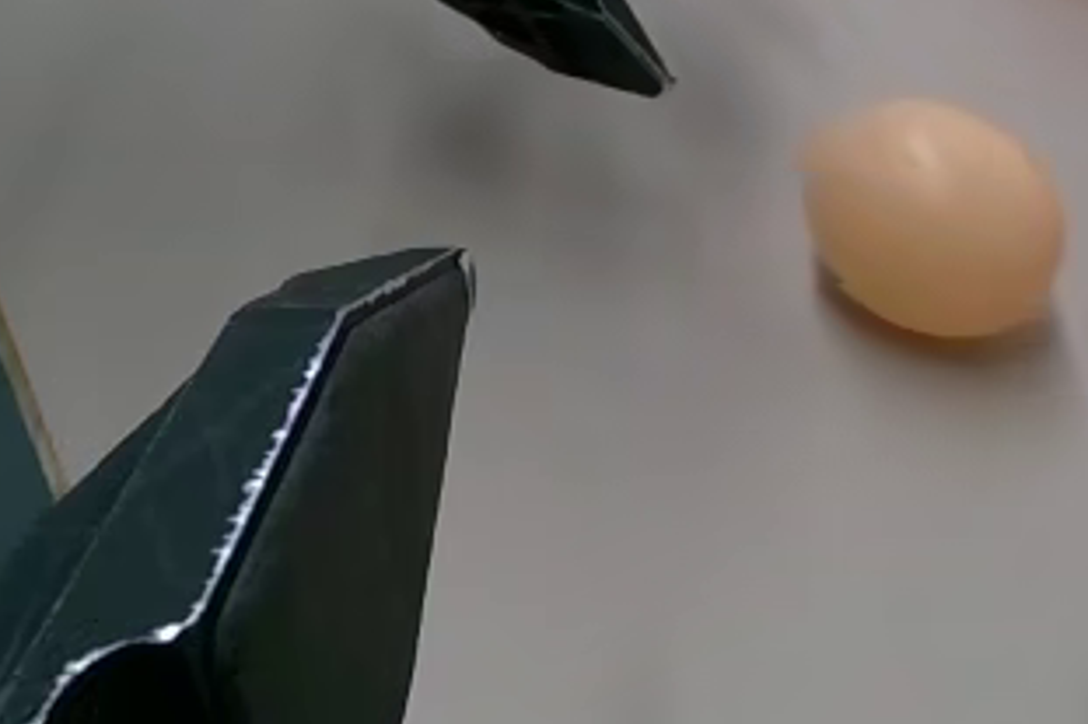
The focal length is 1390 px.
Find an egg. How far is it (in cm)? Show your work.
Pixel: (939, 218)
Opposite edges: (809, 220), (1065, 220)
Span in the image = 1065 - 809 = 256 px
Physical span ≈ 4.6 cm
Depth = focal length * physical span / span in the image = 1390 * 4.6 / 256 = 25.0 cm
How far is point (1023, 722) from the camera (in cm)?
19.9
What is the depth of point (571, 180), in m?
0.276
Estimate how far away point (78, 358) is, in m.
0.231
